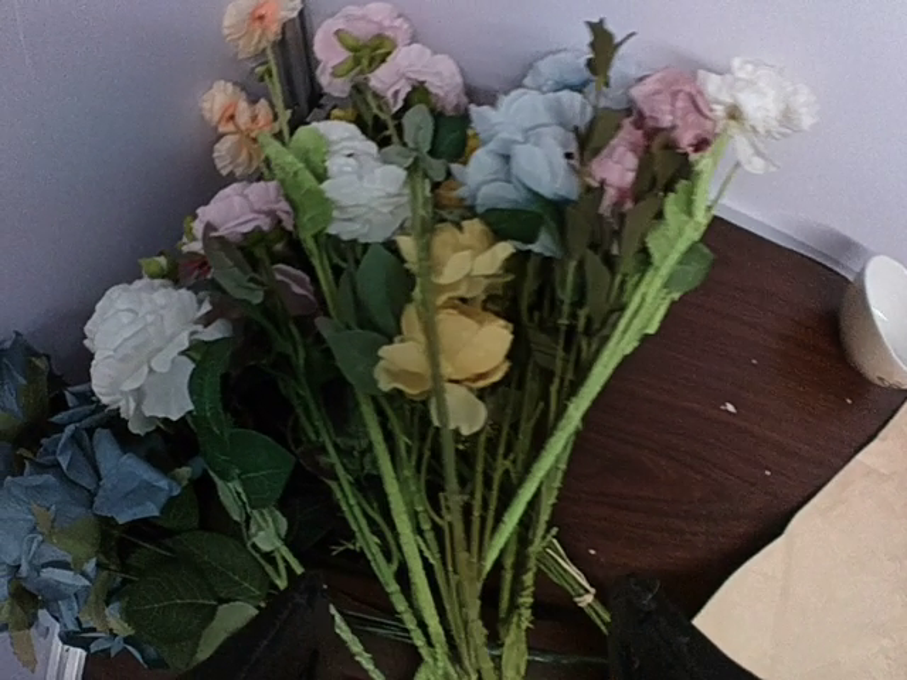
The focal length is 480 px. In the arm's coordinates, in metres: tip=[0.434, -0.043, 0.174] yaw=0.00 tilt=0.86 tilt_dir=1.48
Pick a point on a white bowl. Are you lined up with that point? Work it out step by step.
White bowl: at (873, 312)
Spot straight below the gripper: (440, 578)
Error right in the image ≈ 0.318 m
Error up in the image ≈ 0.153 m
Image right, in the arm's axes = (cos(yaw), sin(yaw)) = (cos(0.00), sin(0.00)) = (1.000, 0.000)
Image up, in the arm's axes = (-sin(yaw), cos(yaw)) = (0.000, 1.000)
Move = error right × image right + error up × image up = 0.318 × (1.000, 0.000) + 0.153 × (0.000, 1.000) = (0.318, 0.153) m
Goal = tip + move = (0.434, -0.043) + (0.318, 0.153) = (0.752, 0.110) m
Length of the move = √(0.318² + 0.153²) = 0.353 m
Lined up (within 0.02 m)? 0.353 ≥ 0.02, so no
